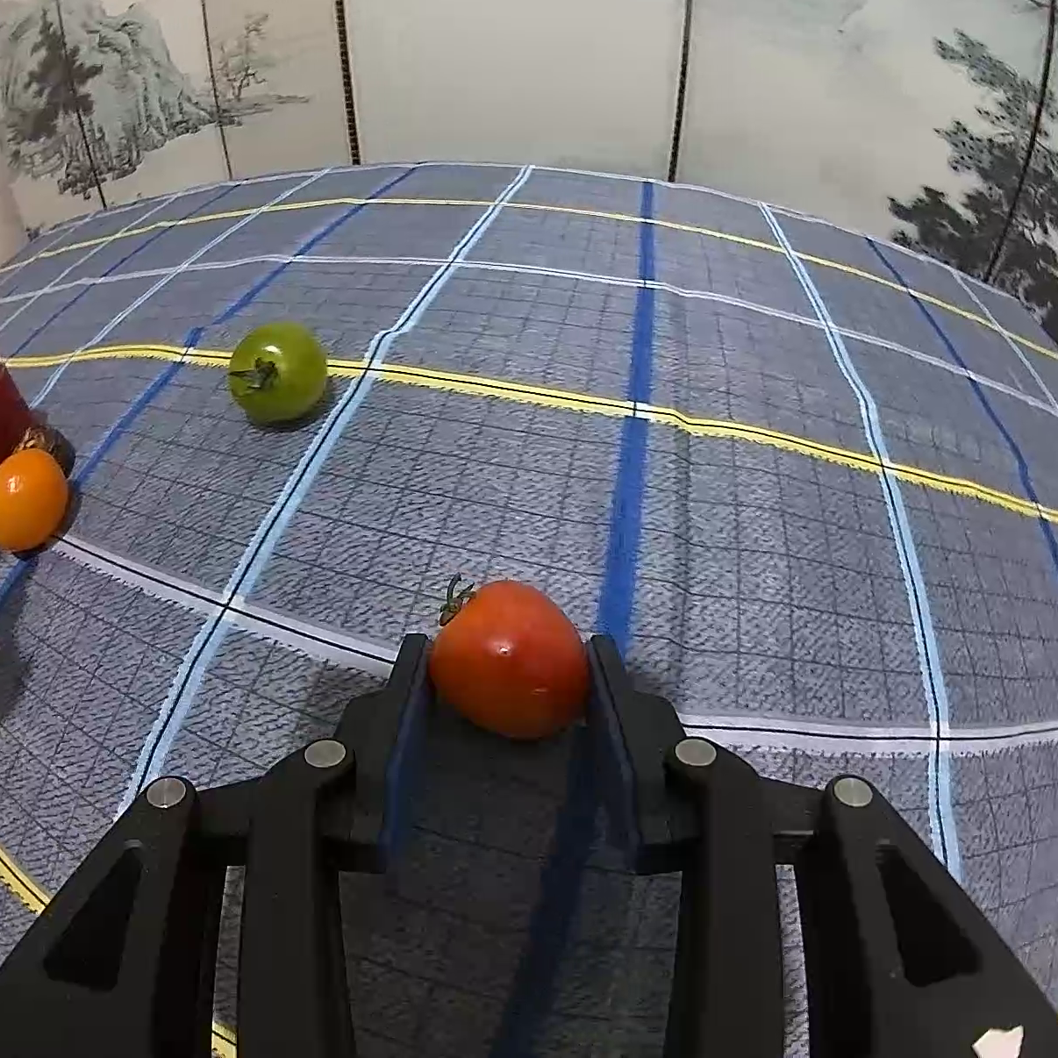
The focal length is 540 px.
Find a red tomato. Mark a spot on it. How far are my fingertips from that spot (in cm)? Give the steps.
Where the fingertips would meet: at (511, 660), depth ≈ 12.9 cm
Red tomato: at (508, 660), depth ≈ 9.9 cm
Ahead = object depth − fingertip depth = 9.9 − 12.9 = -3.0 cm
Right of the fingertips ≈ -0.1 cm
Down from the fingertips ≈ -0.9 cm
Straight-line distance = √(ahead² + right² + down²) = √((-3.0)² + (-0.1)² + (-0.9)²) = 3.1 cm
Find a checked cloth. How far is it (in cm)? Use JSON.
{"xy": [685, 445], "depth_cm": 17.7}
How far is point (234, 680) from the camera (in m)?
0.124
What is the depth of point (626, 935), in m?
0.086
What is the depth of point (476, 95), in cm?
61.4
